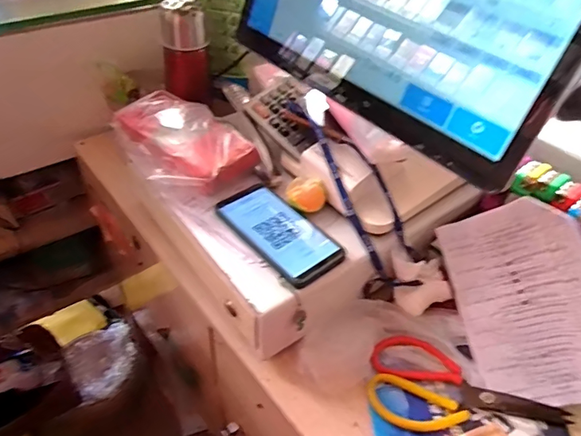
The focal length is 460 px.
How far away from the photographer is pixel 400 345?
0.510 m

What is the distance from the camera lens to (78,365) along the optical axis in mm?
1128

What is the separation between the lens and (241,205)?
534 millimetres

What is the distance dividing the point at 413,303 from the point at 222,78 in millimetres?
424

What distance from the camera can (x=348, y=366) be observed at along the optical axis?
48.6cm

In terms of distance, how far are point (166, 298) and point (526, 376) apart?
38.54 inches

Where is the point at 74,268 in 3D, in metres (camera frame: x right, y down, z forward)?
(-0.492, 0.116, 1.056)

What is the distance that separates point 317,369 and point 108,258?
0.753m

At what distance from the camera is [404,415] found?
1.520 feet

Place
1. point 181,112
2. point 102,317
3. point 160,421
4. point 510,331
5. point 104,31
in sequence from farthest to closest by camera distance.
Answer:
point 102,317
point 160,421
point 104,31
point 181,112
point 510,331

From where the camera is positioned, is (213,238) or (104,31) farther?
(104,31)

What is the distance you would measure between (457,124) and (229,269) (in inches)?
10.19

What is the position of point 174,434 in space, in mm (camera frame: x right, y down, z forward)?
(-287, 536, 1145)

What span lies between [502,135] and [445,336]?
0.250 metres

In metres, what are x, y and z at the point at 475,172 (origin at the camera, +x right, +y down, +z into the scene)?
(0.153, -0.038, 0.380)

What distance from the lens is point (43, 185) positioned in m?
0.939

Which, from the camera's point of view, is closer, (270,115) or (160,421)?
(270,115)

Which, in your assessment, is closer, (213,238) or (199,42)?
(213,238)

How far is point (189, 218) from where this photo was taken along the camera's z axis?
0.535 m

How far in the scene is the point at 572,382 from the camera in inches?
18.22

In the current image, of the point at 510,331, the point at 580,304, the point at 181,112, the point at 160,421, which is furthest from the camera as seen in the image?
the point at 160,421

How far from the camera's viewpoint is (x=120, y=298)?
1.349m

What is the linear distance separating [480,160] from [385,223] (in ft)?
0.483
